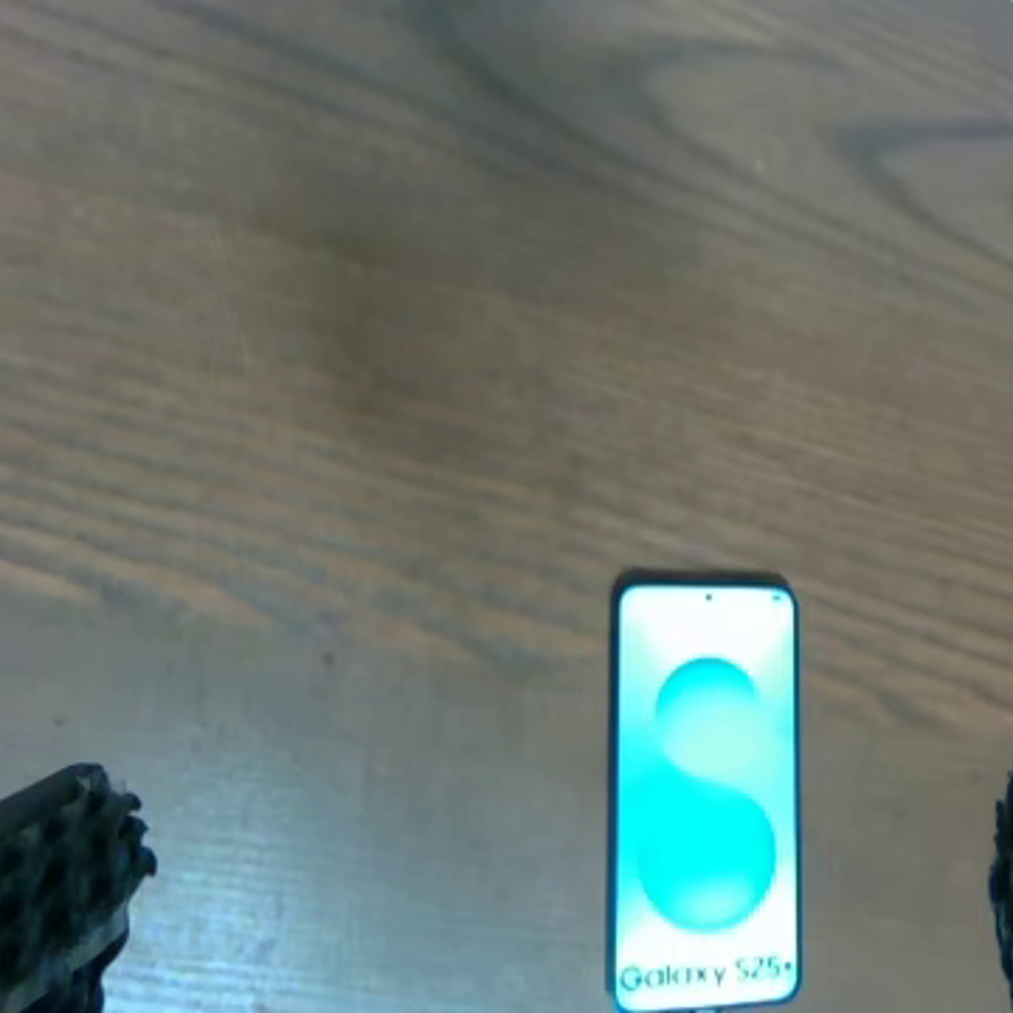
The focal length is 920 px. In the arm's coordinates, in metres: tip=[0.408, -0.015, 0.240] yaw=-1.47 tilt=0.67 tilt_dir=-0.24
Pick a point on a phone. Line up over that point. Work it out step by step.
Phone: pixel (704, 792)
Where the gripper would land: (396, 708)
Gap right in the image ~ 0.115 m
Gap up in the image ~ -0.032 m
Image right, in the arm's axes = (cos(yaw), sin(yaw)) = (cos(-1.47), sin(-1.47)) = (0.101, -0.995)
Image up, in the arm's axes = (-sin(yaw), cos(yaw)) = (0.995, 0.101)
Move = gap right * image right + gap up * image up = 0.115 * (0.101, -0.995) + (-0.032) * (0.995, 0.101) = (-0.020, -0.118) m
Goal = tip + move = (0.408, -0.015) + (-0.020, -0.118) = (0.388, -0.133) m
Distance to move = sqrt((-0.020)**2 + (-0.118)**2) = 0.120 m
Lined up to begin with (within 0.02 m)? 0.120 >= 0.02, so no
